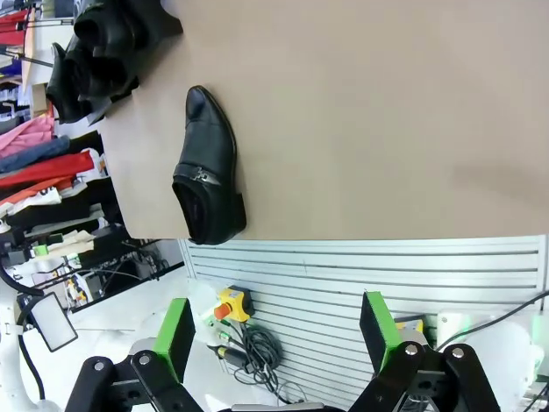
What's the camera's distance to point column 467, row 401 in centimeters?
About 6.8 centimetres

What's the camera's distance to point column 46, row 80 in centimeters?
About 322.2 centimetres

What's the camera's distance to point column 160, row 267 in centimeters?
About 320.5 centimetres

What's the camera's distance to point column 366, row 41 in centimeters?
About 33.5 centimetres

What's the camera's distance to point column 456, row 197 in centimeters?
About 32.1 centimetres

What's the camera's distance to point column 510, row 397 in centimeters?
About 38.3 centimetres

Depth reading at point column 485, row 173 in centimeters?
About 29.1 centimetres

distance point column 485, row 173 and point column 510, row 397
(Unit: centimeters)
About 44.3 centimetres

